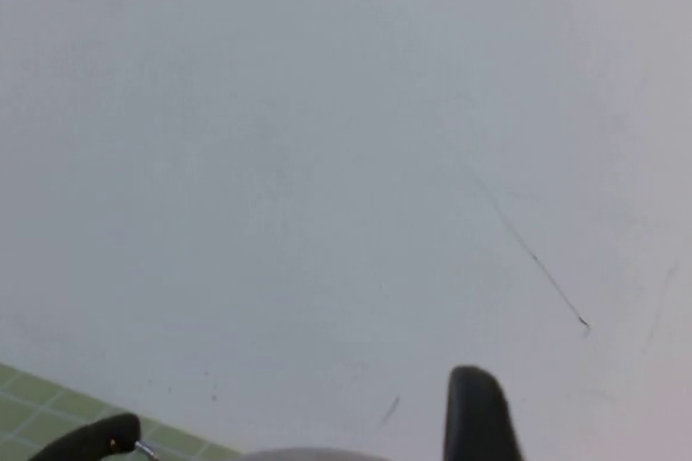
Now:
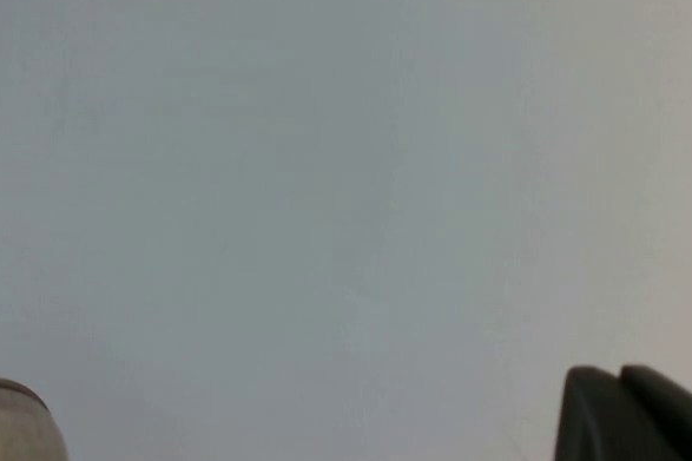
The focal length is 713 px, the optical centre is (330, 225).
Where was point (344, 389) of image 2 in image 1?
[294, 166]
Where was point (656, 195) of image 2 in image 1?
out of view
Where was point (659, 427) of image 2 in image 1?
on the gripper
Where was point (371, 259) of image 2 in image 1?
out of view
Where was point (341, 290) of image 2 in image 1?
[278, 34]
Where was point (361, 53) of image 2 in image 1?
out of view
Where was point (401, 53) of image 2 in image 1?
out of view
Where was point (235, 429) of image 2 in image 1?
[162, 225]
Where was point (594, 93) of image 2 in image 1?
out of view
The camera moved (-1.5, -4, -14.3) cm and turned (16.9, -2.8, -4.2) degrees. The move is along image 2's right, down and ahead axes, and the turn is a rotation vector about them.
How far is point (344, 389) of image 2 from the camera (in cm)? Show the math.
In image 1: (294, 166)
Lens distortion: small
Corrected for the turn = (294, 166) rotated by (-16.9, 2.8, 4.2) degrees = (325, 377)
Parallax in x = 325 - 344 = -19 px
Pixels from centre = 325 - 330 = -5 px
Depth = (focal length × move right - pixels from centre × move ahead) / parallax = (713 × (-1.5) - (-5) × (-14.3)) / (-19) = (-1069.5 - 71.5) / (-19) = -1141 / (-19) = 60.1 cm
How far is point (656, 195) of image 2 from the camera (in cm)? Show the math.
In image 1: out of view, so can't triangulate
Estimated depth ≈ 54.6 cm
